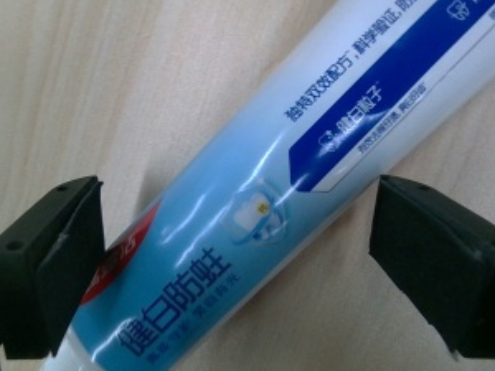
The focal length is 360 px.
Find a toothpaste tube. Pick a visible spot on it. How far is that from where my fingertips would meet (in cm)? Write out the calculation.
Where the fingertips would meet: pixel (233, 197), depth ≈ 11.4 cm
Toothpaste tube: pixel (419, 35), depth ≈ 9.2 cm
Forward = object depth − fingertip depth = 9.2 − 11.4 = -2.2 cm
Right of the fingertips ≈ 4.7 cm
Down from the fingertips ≈ -4.3 cm
Total distance = √(forward² + right² + down²) = √((-2.2)² + 4.7² + (-4.3)²) = 6.7 cm
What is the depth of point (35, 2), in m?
0.14
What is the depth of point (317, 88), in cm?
9.1
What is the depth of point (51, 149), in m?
0.14
